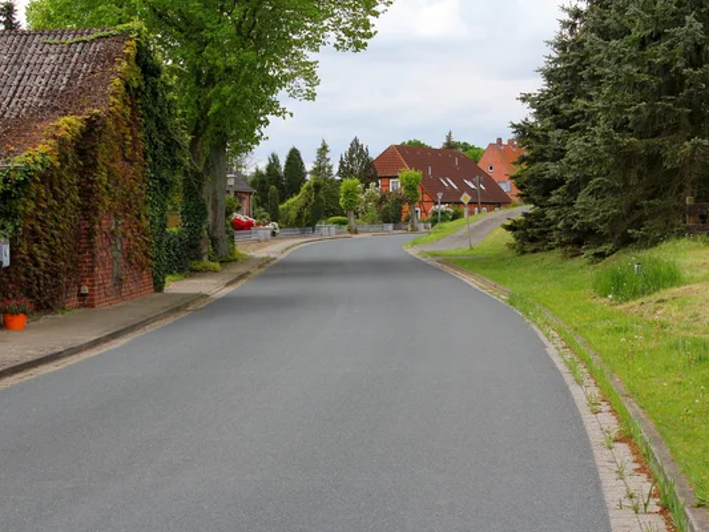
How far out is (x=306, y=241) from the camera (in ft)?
212

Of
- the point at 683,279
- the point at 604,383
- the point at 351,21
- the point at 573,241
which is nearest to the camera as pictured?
the point at 604,383

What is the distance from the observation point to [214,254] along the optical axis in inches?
1444

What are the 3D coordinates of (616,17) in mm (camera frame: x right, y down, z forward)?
(6932, -6563, 24666)

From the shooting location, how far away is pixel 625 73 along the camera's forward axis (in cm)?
2316

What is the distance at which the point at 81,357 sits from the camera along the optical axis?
1269 centimetres

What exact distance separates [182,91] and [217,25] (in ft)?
10.2

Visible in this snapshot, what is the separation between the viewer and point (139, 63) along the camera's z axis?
22294 mm

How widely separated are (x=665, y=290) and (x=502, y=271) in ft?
41.7

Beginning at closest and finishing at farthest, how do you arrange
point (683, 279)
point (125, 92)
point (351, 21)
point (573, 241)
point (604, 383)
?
point (604, 383), point (683, 279), point (125, 92), point (573, 241), point (351, 21)

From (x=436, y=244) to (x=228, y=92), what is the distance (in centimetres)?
2751

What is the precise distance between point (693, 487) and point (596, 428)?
2364 millimetres

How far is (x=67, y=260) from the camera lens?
1815 cm

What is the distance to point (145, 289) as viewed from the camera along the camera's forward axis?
22.9 m

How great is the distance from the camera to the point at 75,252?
18917 millimetres

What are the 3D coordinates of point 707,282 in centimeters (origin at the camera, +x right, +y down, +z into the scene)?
(600, 28, 1589)

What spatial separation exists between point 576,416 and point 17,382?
20.3ft

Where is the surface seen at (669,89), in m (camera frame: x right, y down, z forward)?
(8.25, -4.62, 24.42)

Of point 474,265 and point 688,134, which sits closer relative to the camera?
point 688,134

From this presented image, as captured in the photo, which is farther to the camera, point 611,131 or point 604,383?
point 611,131

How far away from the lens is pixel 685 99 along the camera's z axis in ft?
77.5

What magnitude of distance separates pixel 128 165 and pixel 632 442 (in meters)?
16.6

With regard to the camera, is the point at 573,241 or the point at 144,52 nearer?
the point at 144,52
